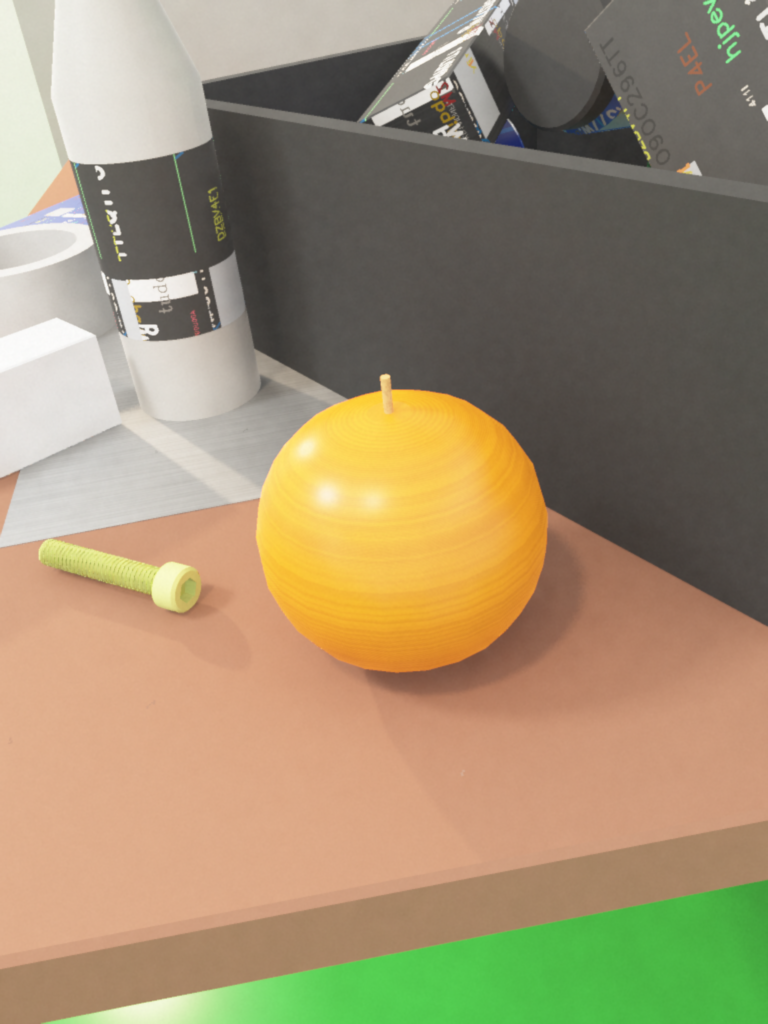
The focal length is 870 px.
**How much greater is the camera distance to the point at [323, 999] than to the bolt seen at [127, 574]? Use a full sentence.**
Compared with the bolt seen at [127, 574], the point at [323, 999] is farther from the lens by 61.5cm.

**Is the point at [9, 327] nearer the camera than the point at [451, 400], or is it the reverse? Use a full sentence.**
Depth-wise, of the point at [9, 327] and the point at [451, 400], the nearer is the point at [451, 400].

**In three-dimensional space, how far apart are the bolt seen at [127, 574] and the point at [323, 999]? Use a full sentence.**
The Euclidean distance from the bolt seen at [127, 574] to the point at [323, 999] measures 78.5cm.

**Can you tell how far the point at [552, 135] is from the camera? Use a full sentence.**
The range from the camera to the point at [552, 135] is 61.4cm.

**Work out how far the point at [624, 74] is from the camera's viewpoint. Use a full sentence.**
Seen from the camera, the point at [624, 74] lies at a depth of 32.0cm.

